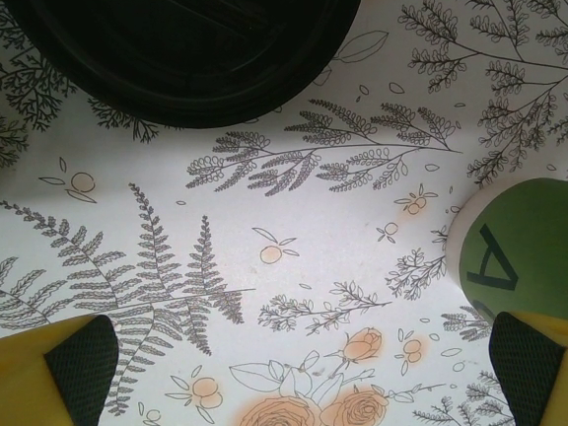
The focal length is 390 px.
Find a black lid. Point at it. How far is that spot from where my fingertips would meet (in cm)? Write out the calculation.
Where the fingertips would meet: at (302, 331), depth ≈ 9.4 cm
Black lid: at (183, 39), depth ≈ 11.5 cm
Ahead = object depth - fingertip depth = 11.5 - 9.4 = 2.1 cm
Right of the fingertips ≈ -3.5 cm
Down from the fingertips ≈ -8.0 cm
Distance = √(ahead² + right² + down²) = √(2.1² + (-3.5)² + (-8.0)²) = 9.0 cm
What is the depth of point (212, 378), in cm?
16.5
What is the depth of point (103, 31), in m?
0.104
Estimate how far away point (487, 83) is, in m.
0.156
